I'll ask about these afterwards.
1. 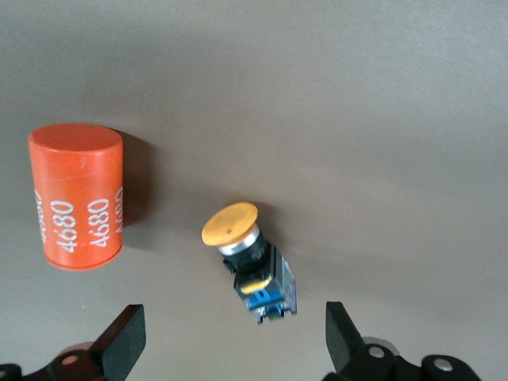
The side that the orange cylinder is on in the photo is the left.
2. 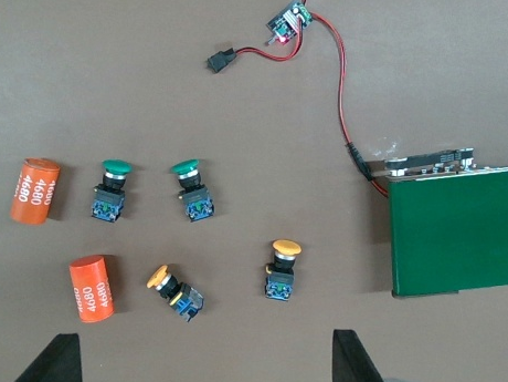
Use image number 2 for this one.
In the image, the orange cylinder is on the left.
